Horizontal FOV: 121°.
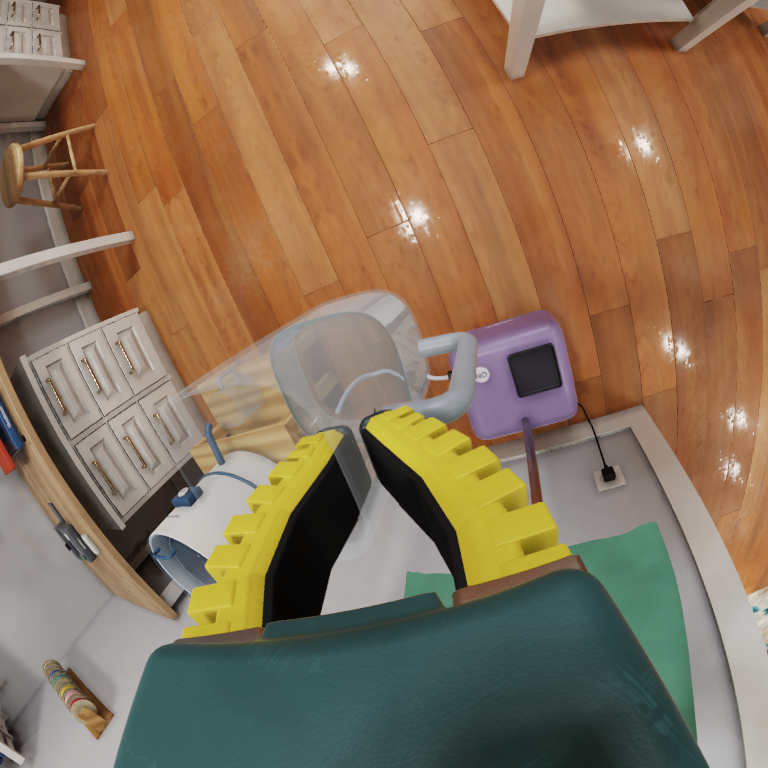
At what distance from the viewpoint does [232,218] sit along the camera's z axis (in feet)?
3.633

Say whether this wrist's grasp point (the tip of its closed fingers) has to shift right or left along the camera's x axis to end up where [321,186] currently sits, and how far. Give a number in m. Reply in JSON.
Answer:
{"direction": "left", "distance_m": 0.186}

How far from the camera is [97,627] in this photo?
97.1 cm

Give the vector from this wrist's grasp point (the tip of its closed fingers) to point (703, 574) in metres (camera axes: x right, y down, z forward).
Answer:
(0.647, 0.355, 0.317)

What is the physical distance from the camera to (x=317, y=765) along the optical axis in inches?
0.96

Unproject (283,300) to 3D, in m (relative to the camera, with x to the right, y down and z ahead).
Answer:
(-0.346, -0.288, 1.198)

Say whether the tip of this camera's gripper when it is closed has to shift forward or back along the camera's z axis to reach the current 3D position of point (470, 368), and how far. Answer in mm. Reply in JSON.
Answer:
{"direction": "forward", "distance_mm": 30}

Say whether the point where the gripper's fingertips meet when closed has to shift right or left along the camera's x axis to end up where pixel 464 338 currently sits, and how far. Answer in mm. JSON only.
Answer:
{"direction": "right", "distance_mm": 54}

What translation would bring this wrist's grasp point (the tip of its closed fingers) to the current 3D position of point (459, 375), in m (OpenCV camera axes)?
(0.041, -0.031, 0.022)

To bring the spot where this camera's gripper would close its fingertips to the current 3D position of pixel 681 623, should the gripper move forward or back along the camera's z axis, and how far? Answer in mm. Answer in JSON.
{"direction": "forward", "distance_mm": 81}

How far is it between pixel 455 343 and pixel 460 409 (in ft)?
0.274

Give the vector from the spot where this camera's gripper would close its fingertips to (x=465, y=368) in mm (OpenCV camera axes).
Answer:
(45, -34, 28)

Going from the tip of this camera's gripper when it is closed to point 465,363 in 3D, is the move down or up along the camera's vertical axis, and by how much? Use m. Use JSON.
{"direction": "up", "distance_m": 0.037}

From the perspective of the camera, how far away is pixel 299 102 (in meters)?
0.883

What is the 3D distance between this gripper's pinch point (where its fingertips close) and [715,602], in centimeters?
78.2

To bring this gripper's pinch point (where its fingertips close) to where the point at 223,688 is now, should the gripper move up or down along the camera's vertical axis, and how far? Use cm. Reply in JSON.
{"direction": "down", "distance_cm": 1.7}

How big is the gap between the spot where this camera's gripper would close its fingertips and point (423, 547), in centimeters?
92.3

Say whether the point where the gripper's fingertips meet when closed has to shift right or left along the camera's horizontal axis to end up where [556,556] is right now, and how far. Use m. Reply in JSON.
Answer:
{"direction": "right", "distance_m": 0.038}
